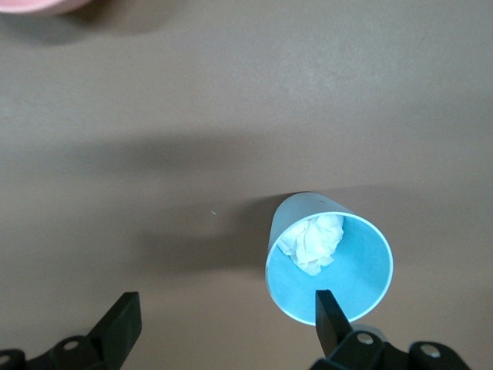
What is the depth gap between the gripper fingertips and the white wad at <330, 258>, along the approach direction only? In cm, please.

6.6 centimetres

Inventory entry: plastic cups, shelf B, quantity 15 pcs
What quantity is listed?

15 pcs

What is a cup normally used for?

Holding drinks.

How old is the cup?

Can't tell from the photo.

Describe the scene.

A light blue cup lies on its side on a plain greyish-brown surface, with a crumpled white wad inside it. Two black gripper fingers reach in from the bottom edge. Part of a pink object shows in the top left corner.

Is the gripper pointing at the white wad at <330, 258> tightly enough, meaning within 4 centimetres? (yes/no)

no

